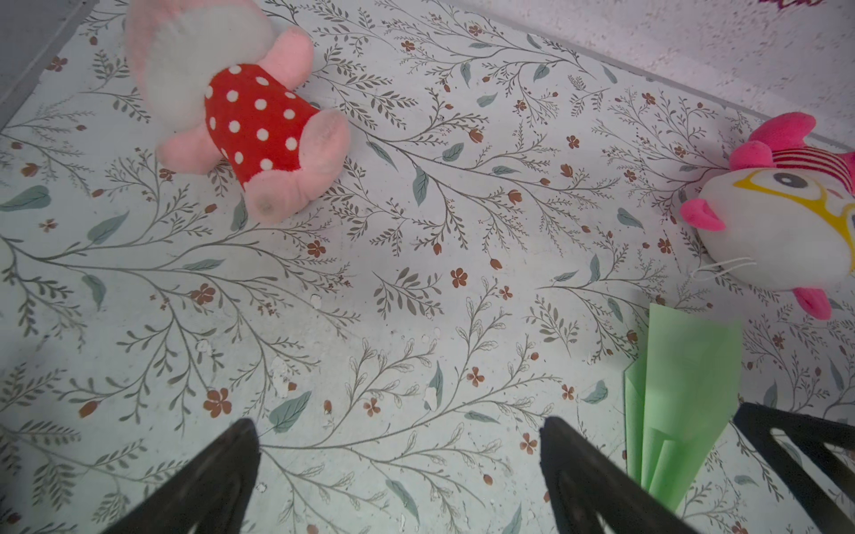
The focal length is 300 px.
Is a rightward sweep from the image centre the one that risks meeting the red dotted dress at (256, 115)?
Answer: no
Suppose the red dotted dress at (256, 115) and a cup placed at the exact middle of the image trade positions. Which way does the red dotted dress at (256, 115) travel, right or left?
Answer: right
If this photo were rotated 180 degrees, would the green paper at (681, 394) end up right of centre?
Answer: no
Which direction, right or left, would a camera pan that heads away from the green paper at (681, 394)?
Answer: left
